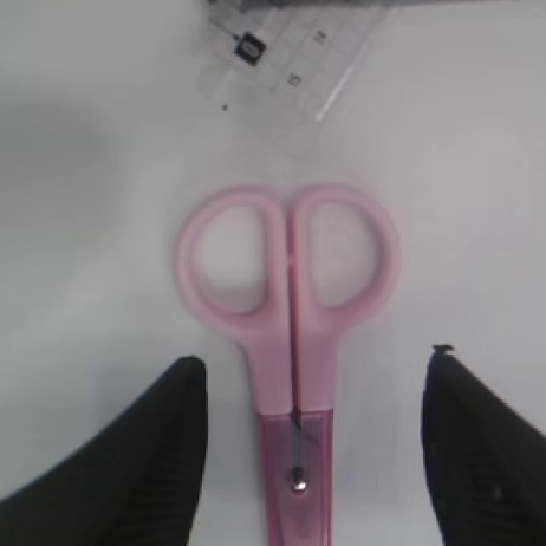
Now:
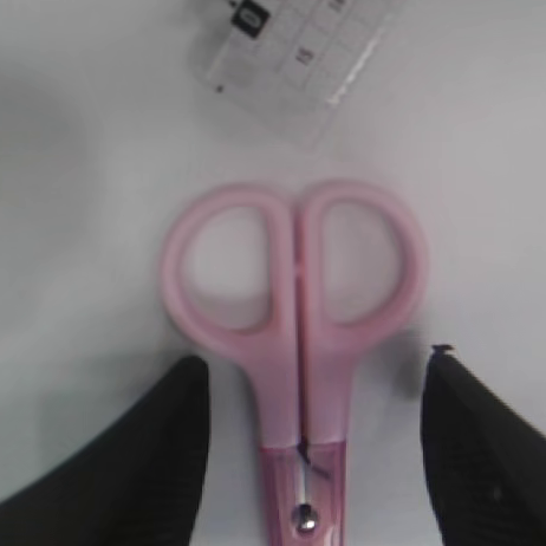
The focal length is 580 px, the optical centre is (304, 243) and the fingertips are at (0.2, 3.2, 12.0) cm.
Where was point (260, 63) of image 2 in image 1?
[258, 86]
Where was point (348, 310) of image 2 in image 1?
[333, 295]
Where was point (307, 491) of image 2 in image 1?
[299, 455]
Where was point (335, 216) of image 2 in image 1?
[322, 214]
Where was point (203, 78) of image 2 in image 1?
[211, 99]
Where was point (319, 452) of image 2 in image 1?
[309, 419]
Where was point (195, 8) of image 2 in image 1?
[205, 42]
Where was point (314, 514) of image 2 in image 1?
[306, 476]
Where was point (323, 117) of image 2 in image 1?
[310, 130]
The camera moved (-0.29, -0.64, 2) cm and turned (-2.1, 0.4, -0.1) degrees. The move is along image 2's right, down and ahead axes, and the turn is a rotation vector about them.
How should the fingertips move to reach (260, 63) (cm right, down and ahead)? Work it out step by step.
Match in image 1: (258, 86)
Lens distortion: small
With the camera's turn undone = (258, 86) rotated by (2.1, -0.4, 0.1) degrees = (254, 63)
Disparity in x = 254 − 260 = -6 px, too small to triangulate
Depth ≈ 10.8 cm
Right of the camera = (x − centre x) × depth / focal length = (260 − 304) × 10.8 / 580 = -0.8 cm
Down from the camera = (y − centre y) × depth / focal length = (63 − 243) × 10.8 / 580 = -3.4 cm
Offset = (right, down, depth) − fingertips = (-0.8, -3.4, 10.8) − (0.2, 3.2, 12.0) = (-1.0, -6.6, -1.2) cm
Is that point where the fingertips would close? no
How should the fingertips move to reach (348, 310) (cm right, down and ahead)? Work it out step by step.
Match in image 1: (333, 295)
Lens distortion: small
With the camera's turn undone = (333, 295) rotated by (2.1, -0.4, 0.1) degrees = (329, 274)
Disparity in y = 274 − 310 = -36 px
Pixels from centre = 274 − 243 = 31 px
Depth = (focal length × move down − pixels from centre × move ahead) / disparity = (580 × (-0.64) − 31 × 2) / (-36) = (-371.2 − 62) / (-36) = -433.2 / (-36) = 12.0 cm
Right of the camera = (x − centre x) × depth / focal length = (348 − 304) × 12.0 / 580 = 0.9 cm
Down from the camera = (y − centre y) × depth / focal length = (310 − 243) × 12.0 / 580 = 1.4 cm
Offset = (right, down, depth) − fingertips = (0.9, 1.4, 12.0) − (0.2, 3.2, 12.0) = (0.7, -1.8, 0.0) cm
Is that point where the fingertips would close? maybe
